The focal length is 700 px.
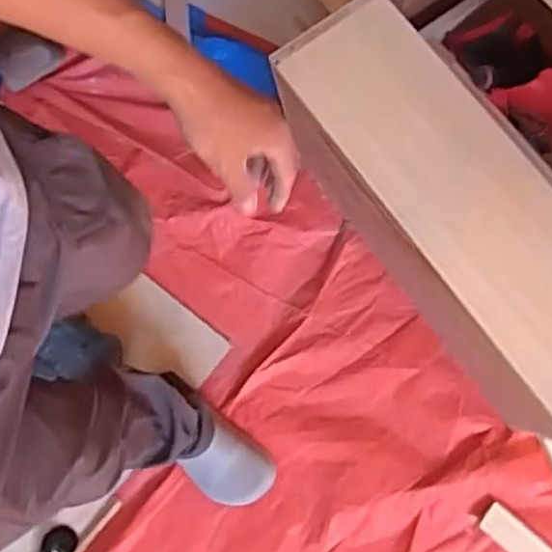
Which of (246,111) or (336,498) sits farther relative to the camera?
(336,498)

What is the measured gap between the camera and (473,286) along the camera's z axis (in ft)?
2.842

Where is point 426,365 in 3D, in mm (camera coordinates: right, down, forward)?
(257, 149, 1199)

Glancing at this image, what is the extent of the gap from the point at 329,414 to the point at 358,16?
652 mm

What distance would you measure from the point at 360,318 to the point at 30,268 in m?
0.728

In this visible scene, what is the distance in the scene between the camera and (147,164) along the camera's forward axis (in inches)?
50.75

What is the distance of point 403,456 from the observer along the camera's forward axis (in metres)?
1.177

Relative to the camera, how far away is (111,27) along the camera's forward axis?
1.412 ft

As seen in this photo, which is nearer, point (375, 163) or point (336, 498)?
point (375, 163)

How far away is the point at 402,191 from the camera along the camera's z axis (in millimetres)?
892

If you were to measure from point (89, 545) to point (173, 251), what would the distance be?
0.471 metres

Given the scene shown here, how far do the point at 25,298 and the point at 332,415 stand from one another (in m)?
0.722

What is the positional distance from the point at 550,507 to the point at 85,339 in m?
0.809

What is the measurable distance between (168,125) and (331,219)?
1.180 feet

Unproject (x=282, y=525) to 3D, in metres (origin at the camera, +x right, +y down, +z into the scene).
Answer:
(0.017, 0.388, 1.193)

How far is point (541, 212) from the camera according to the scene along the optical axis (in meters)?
0.840

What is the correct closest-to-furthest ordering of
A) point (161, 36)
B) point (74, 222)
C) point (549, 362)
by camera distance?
point (161, 36) → point (74, 222) → point (549, 362)

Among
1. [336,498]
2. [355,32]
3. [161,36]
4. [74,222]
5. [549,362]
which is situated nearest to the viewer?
[161,36]

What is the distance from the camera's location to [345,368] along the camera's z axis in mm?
1221

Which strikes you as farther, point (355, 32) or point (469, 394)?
point (469, 394)

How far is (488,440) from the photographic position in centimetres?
116.5

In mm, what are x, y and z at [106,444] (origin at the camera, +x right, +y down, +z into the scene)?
(-166, 164, 773)

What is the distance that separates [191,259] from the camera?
4.201ft
